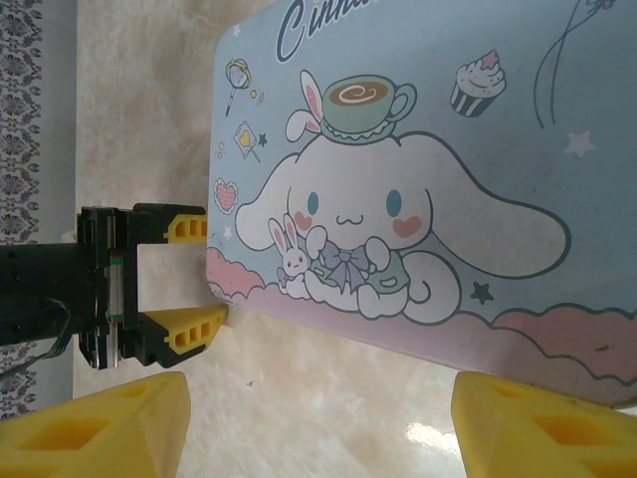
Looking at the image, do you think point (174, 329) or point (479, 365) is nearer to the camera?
point (479, 365)

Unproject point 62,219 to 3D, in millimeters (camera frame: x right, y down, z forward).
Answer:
(-408, -38, 617)

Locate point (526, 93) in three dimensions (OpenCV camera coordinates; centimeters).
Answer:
(5.1, -3.7, 9.5)

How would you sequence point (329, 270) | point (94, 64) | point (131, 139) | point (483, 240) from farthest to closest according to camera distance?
point (94, 64) → point (131, 139) → point (329, 270) → point (483, 240)

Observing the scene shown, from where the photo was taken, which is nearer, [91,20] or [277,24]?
[277,24]

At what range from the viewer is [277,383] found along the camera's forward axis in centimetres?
26.9

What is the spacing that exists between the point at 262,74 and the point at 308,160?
4.8cm

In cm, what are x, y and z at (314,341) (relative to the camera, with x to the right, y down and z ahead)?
(-0.3, 6.1, 24.6)

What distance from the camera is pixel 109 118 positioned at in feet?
1.617

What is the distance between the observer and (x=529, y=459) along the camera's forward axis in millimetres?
61

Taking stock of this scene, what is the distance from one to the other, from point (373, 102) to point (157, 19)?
0.382m

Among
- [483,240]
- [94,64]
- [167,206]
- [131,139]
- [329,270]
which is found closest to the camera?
[483,240]

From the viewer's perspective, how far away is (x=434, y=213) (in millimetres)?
112

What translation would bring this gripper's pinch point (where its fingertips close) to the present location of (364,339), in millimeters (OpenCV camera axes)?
(14, -4, 35)

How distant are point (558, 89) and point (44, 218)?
70.5cm

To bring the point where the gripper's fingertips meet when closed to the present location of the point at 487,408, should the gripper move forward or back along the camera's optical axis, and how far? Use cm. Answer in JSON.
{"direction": "back", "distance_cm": 1.8}

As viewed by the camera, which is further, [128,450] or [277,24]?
[277,24]

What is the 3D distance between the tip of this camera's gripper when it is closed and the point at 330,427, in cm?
16.1

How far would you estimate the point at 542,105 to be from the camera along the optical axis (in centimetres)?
9.2

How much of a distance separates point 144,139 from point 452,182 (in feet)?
1.301

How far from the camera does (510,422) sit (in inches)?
2.63

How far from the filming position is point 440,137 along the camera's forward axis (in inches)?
4.34

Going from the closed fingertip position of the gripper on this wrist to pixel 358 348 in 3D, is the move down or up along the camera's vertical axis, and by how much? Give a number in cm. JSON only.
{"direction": "down", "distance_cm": 2.4}

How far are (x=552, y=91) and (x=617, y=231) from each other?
0.116ft

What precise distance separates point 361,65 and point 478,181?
57mm

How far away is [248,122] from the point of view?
0.559ft

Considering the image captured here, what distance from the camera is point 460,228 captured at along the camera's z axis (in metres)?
0.107
